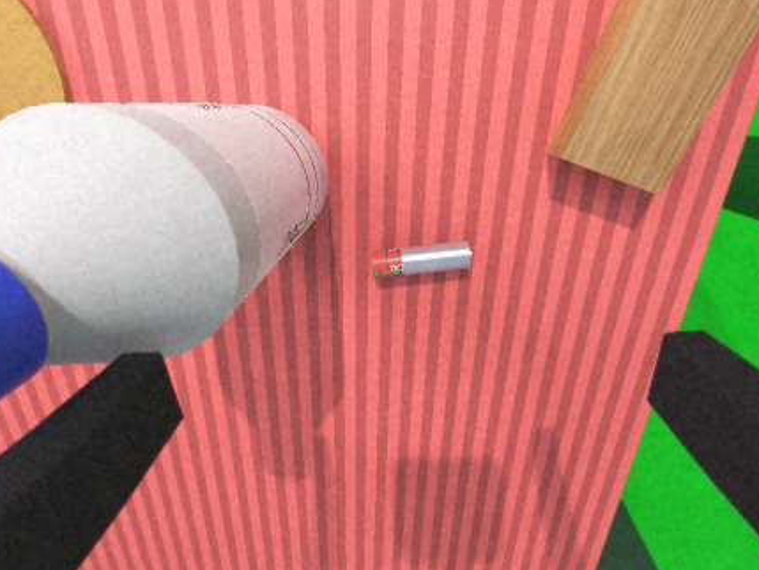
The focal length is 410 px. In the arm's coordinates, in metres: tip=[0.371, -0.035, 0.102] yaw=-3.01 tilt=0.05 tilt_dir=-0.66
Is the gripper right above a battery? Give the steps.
Battery: at (421, 259)
Going straight down, the gripper lands at: (414, 225)
Error right in the picture ≈ 0.003 m
Error up in the picture ≈ -0.015 m
Picture right, in the arm's axes = (cos(yaw), sin(yaw)) = (cos(-3.01), sin(-3.01)) = (-0.991, -0.131)
Picture up, in the arm's axes = (-sin(yaw), cos(yaw)) = (0.131, -0.991)
Move = error right × picture right + error up × picture up = 0.003 × (-0.991, -0.131) + (-0.015) × (0.131, -0.991) = (-0.005, 0.014) m
New position = tip + move = (0.371, -0.035) + (-0.005, 0.014) = (0.366, -0.021) m
Distance to move = √((-0.005)² + 0.014²) = 0.015 m
Lined up (within 0.02 m)? 0.015 < 0.02, so yes
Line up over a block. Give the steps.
Block: at (671, 52)
Going straight down, the gripper lands at: (414, 225)
Error right in the picture ≈ 0.101 m
Error up in the picture ≈ 0.072 m
Picture right, in the arm's axes = (cos(yaw), sin(yaw)) = (cos(-3.01), sin(-3.01)) = (-0.991, -0.131)
Picture up, in the arm's axes = (-sin(yaw), cos(yaw)) = (0.131, -0.991)
Move = error right × picture right + error up × picture up = 0.101 × (-0.991, -0.131) + 0.072 × (0.131, -0.991) = (-0.091, -0.085) m
New position = tip + move = (0.371, -0.035) + (-0.091, -0.085) = (0.280, -0.120) m
Distance to move = √((-0.091)² + (-0.085)²) = 0.125 m
Already lined up (within 0.02 m)? 0.125 ≥ 0.02, so no
